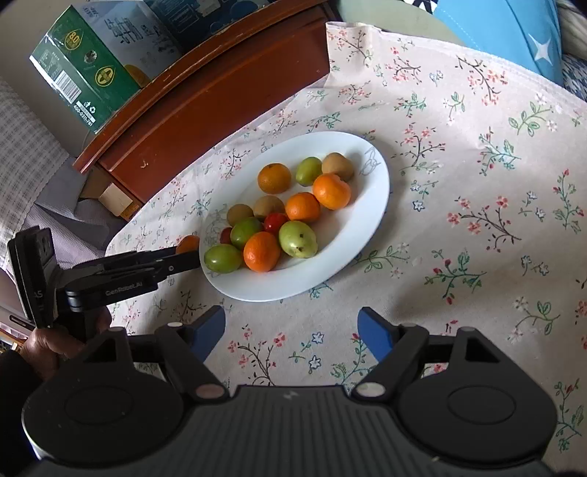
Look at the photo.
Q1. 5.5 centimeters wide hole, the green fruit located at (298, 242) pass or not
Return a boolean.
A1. True

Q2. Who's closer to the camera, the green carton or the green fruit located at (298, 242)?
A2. green fruit

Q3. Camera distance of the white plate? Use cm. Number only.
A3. 21.3

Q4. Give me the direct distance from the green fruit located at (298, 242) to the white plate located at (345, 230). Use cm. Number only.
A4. 3.9

